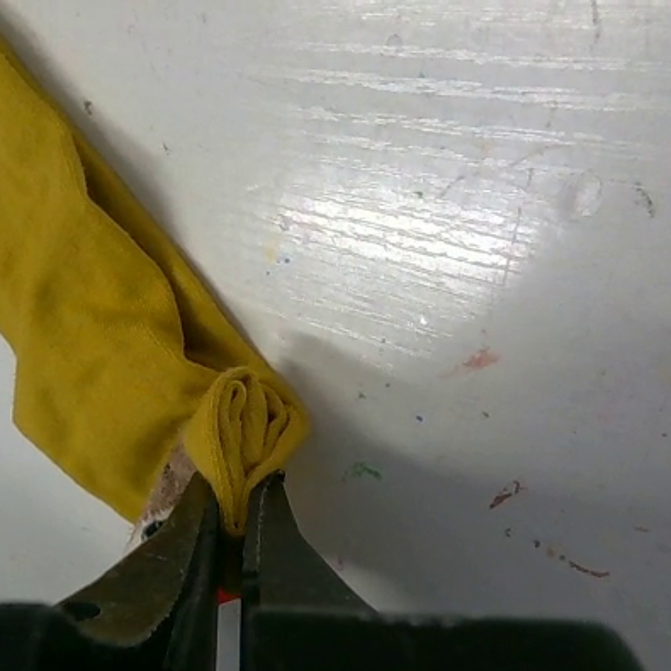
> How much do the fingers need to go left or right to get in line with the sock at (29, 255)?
The side-to-side move that centers the gripper on the sock at (29, 255) is 55 millimeters to the left.
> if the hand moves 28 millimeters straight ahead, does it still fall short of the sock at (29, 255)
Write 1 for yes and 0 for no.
1
